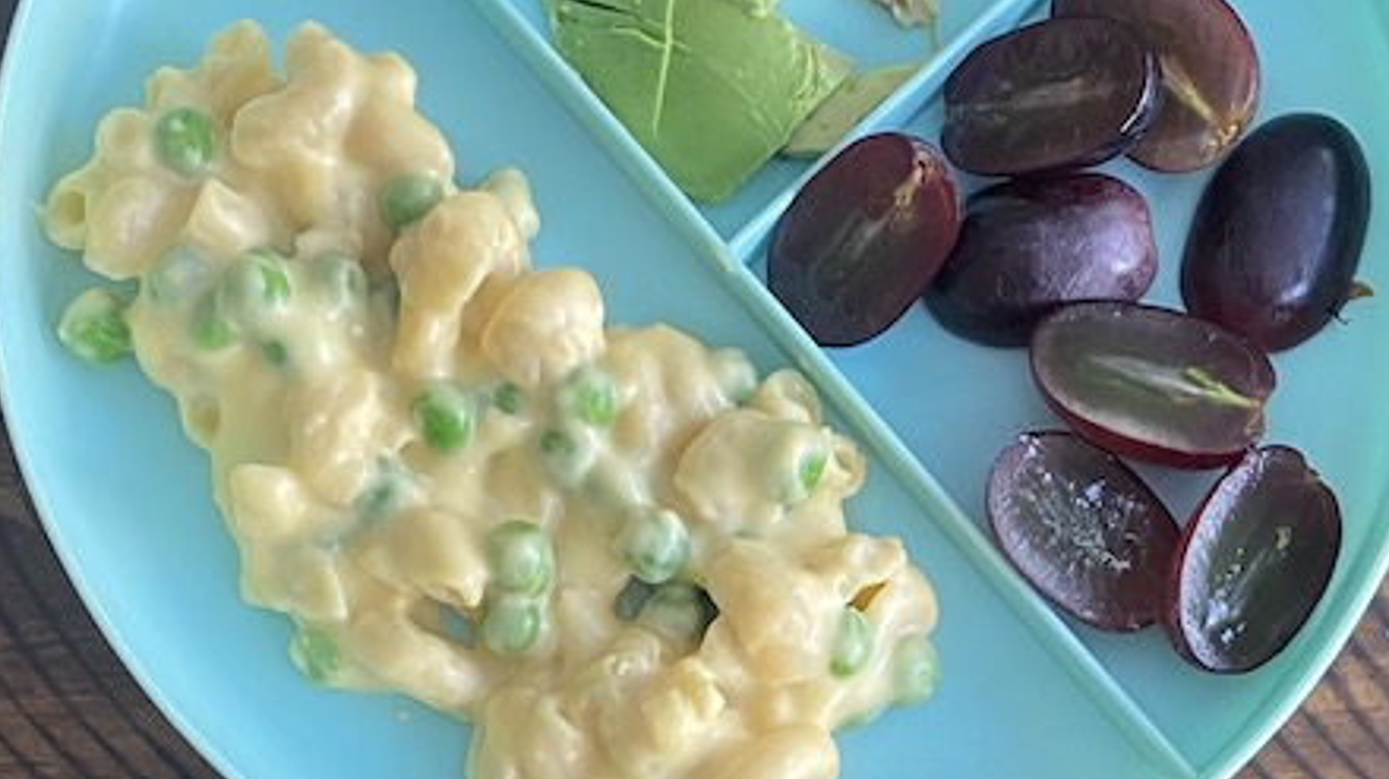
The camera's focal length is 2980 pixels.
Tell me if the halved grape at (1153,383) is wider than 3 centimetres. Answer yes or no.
No.
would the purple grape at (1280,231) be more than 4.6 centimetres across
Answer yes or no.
No.
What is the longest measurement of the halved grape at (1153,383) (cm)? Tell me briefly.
Best guess, 3.2 centimetres.
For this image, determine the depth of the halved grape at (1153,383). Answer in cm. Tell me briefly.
I'd say 39.2 centimetres.
